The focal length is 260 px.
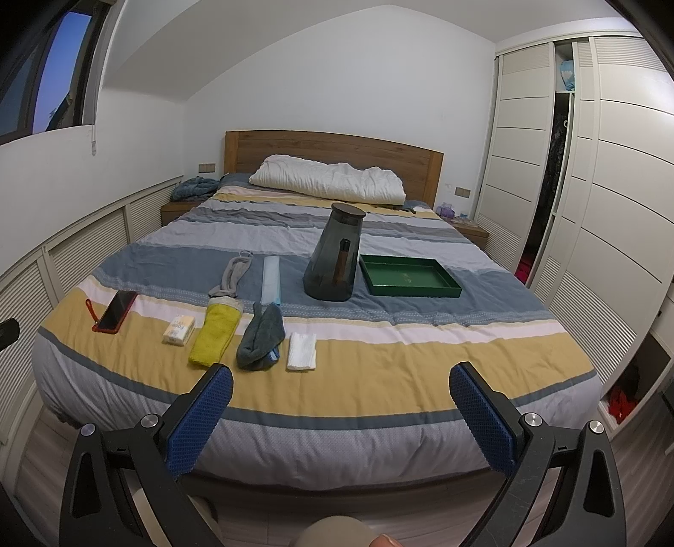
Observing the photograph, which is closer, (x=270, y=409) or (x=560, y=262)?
(x=270, y=409)

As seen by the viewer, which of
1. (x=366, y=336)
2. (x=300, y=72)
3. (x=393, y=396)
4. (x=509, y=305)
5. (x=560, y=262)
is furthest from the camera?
(x=300, y=72)

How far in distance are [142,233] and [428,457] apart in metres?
2.185

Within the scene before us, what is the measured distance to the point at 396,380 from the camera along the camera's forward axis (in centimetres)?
47.2

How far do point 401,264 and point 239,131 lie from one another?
186.3 centimetres

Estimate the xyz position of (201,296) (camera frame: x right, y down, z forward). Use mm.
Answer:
(-357, 56, 630)

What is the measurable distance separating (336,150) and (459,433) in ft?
6.970

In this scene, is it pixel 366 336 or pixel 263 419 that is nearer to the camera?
pixel 263 419

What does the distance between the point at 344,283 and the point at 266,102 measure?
1986 mm

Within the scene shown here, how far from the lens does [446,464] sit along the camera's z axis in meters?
0.399

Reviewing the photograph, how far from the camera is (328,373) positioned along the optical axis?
47.2cm

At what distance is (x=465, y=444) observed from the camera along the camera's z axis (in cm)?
39.1

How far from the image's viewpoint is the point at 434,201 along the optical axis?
7.592 feet

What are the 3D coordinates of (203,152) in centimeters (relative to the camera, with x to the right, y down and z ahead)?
(-120.5, -110.9, 199.7)

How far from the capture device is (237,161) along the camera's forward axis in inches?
79.76

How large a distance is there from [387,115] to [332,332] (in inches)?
82.04

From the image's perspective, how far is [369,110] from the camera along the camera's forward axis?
1939 millimetres

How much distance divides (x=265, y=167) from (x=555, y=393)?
1.992 m

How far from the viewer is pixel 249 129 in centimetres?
194.9

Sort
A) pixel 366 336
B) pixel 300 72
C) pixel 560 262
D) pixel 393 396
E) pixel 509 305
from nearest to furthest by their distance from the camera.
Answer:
pixel 393 396 → pixel 366 336 → pixel 509 305 → pixel 560 262 → pixel 300 72

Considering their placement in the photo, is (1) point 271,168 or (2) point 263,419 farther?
(1) point 271,168

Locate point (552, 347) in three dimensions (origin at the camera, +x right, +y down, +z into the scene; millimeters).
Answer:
(658, 216, 585)

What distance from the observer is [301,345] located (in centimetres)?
52.0
